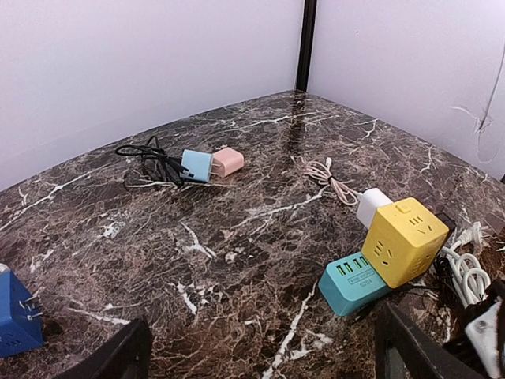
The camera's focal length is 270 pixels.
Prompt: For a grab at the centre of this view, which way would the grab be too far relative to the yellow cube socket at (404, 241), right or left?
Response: left

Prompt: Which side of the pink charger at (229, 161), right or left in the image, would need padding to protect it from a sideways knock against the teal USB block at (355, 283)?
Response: right

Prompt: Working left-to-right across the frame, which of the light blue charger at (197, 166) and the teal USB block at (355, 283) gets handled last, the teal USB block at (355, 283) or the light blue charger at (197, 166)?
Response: the teal USB block

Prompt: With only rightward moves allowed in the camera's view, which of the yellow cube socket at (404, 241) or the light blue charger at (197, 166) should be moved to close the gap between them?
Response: the light blue charger

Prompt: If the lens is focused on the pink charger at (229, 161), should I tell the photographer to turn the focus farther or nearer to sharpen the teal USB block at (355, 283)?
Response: nearer

